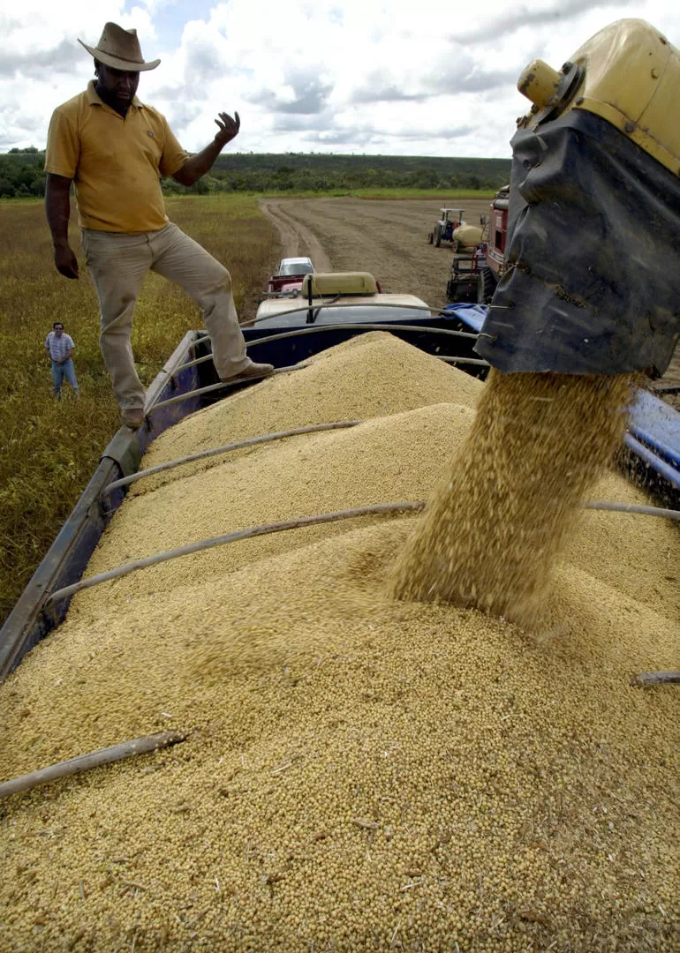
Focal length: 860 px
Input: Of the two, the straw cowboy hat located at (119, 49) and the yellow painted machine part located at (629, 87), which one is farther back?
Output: straw cowboy hat
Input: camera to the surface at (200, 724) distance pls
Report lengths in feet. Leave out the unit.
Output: 7.8
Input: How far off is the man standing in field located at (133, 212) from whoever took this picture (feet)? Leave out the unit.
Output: 12.6
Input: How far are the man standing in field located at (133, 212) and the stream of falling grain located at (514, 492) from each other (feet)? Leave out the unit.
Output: 7.5
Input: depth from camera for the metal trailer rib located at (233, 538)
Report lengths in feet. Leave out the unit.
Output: 10.0
